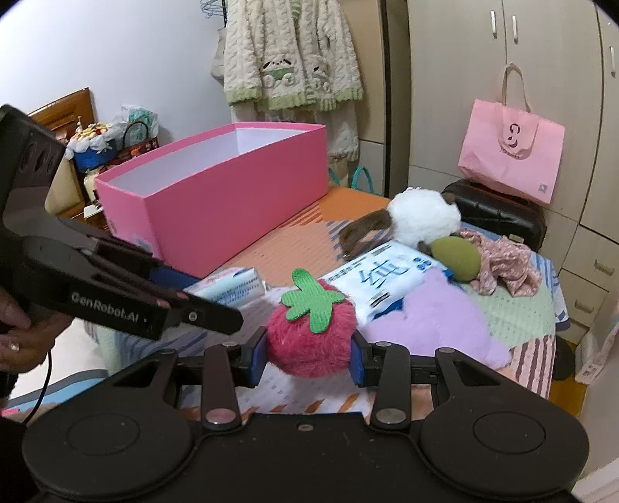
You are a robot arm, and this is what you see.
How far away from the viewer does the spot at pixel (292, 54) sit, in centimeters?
about 82.0 cm
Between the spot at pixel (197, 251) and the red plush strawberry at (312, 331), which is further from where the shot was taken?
the spot at pixel (197, 251)
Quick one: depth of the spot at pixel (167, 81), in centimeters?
about 110.6 cm
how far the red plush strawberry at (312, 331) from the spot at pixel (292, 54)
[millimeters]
about 1056 mm
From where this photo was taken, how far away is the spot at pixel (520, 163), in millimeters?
about 613 mm
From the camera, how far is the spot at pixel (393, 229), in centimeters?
about 28.9 cm
